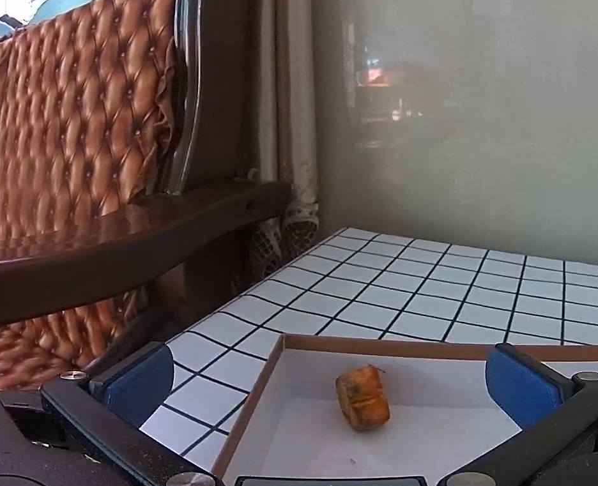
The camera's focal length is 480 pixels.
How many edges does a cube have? Twelve
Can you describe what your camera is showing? A small orange-brown object sits in a shallow open box near the blue-padded gripper fingers, with a table covered in a white and black grid pattern and a tufted brown seat with a dark wooden armrest behind.
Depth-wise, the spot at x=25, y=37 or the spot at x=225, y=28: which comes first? spot at x=225, y=28
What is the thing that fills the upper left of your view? It is a seat with a shiny, brown tufted cover and a dark wooden frame.
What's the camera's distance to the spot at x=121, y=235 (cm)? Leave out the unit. 39.5
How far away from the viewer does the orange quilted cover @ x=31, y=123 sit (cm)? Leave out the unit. 66.3
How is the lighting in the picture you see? Soft and fairly dim indoors
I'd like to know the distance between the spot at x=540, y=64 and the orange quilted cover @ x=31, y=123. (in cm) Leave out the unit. 73.4
